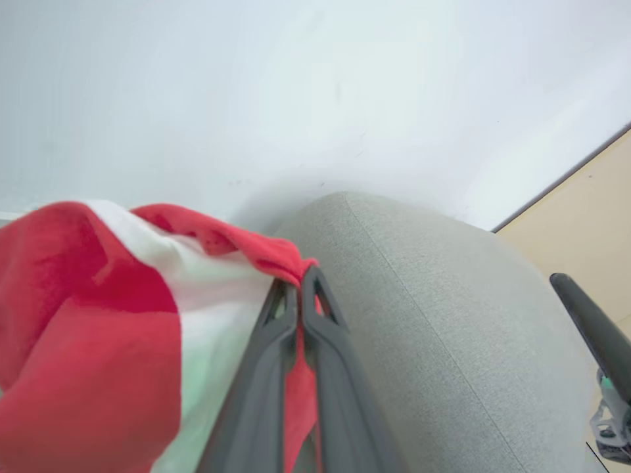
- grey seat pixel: [428, 295]
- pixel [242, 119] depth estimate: 507 millimetres
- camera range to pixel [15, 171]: 390 millimetres
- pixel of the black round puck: no black round puck in this image
